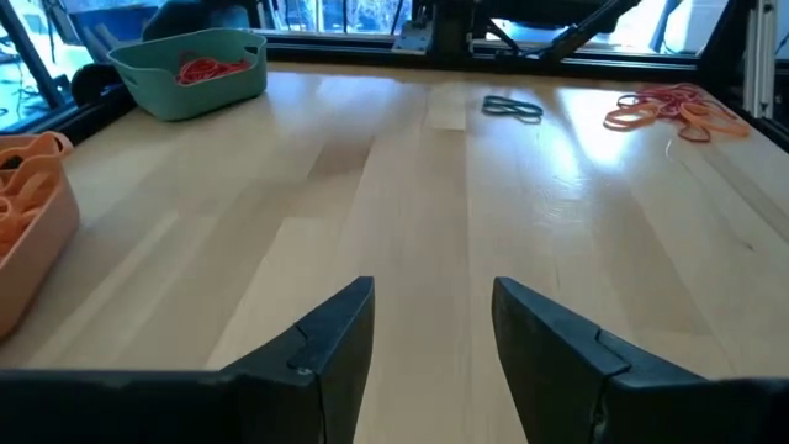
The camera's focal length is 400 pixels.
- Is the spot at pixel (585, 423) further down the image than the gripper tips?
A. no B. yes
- B.
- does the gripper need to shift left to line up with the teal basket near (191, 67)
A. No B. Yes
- B.
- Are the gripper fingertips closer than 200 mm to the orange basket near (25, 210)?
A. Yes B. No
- B.
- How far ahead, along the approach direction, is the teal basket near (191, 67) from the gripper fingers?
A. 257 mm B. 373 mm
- B.
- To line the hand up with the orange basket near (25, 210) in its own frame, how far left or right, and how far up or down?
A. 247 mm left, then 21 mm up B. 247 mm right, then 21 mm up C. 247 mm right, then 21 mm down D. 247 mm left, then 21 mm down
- D.
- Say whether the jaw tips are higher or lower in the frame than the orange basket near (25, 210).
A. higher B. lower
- B.
